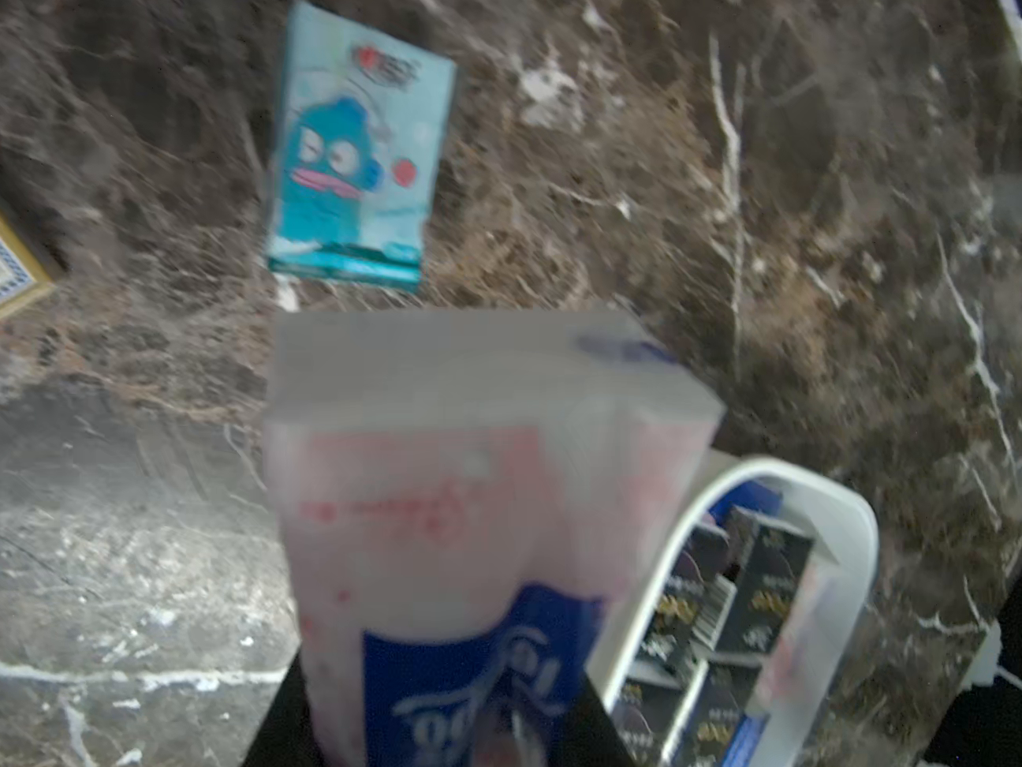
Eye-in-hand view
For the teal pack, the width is two inches.
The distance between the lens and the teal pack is seven inches.
